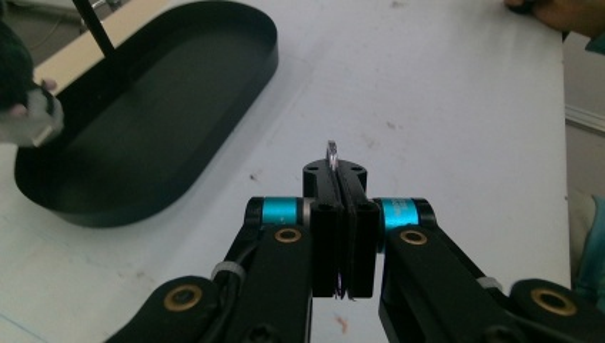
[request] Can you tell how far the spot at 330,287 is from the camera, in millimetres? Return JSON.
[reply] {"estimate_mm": 83}
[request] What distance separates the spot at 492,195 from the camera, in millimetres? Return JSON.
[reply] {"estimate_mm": 267}
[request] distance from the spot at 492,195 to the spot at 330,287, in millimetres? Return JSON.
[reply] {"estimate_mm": 243}
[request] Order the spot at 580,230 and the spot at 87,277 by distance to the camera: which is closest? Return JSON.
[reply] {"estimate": "spot at 87,277"}
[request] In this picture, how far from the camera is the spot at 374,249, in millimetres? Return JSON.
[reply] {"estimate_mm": 81}
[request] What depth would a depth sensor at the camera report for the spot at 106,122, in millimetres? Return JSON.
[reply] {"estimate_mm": 303}
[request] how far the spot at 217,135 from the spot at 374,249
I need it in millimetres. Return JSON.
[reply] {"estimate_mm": 222}
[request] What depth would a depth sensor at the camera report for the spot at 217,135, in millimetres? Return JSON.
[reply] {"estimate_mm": 276}
